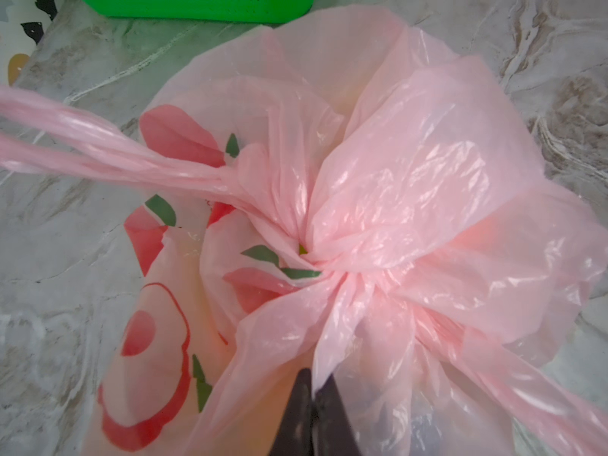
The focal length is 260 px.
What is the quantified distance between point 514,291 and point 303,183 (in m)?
0.081

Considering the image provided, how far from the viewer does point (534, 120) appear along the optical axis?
0.635 ft

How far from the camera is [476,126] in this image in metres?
0.085

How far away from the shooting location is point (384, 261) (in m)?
0.083

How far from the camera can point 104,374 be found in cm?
22.0

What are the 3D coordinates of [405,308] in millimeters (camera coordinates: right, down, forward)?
(39, 29, 94)

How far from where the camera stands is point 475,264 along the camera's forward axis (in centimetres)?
8.5

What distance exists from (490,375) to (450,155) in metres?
0.080

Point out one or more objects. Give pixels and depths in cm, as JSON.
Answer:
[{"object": "knot", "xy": [336, 268], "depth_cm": 8.6}]

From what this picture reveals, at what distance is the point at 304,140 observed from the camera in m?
0.099

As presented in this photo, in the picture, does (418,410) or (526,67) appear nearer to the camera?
(418,410)

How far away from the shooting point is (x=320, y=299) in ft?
0.290

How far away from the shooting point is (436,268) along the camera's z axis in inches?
3.44

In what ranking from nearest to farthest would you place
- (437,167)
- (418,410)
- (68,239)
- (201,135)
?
(437,167) < (418,410) < (201,135) < (68,239)

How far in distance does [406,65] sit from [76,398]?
1.061 feet

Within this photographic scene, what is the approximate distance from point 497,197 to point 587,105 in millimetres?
201

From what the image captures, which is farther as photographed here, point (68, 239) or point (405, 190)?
point (68, 239)

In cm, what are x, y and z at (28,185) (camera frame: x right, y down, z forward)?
(-30.9, -4.5, 30.6)
